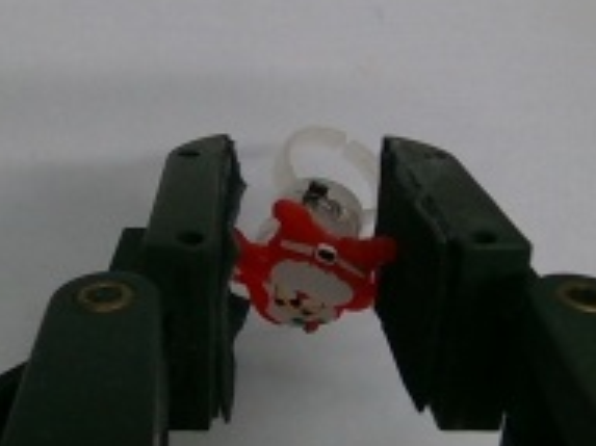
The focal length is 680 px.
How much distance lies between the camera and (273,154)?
0.14 m

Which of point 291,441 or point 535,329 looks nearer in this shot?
point 535,329

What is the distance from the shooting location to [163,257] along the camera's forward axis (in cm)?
7.9

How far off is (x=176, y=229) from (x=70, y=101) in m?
0.06

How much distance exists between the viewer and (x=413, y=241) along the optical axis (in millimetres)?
92

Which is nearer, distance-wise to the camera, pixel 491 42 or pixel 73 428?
pixel 73 428

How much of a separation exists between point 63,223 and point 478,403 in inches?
3.04

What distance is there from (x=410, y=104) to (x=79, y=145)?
8.1 cm

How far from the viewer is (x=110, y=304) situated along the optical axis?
0.235ft

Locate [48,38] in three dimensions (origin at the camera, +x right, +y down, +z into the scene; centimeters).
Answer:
(-5.1, -3.8, 13.4)

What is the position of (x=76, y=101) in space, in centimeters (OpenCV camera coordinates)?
(-4.4, -2.4, 13.1)

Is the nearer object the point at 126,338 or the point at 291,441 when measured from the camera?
the point at 126,338

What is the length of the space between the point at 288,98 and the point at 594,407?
0.11 meters

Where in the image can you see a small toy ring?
[310,254]

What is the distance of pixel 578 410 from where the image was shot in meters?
0.06

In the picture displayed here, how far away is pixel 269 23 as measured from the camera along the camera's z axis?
0.520 ft

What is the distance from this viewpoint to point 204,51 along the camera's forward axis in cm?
14.8

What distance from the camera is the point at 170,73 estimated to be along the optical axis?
5.61 inches
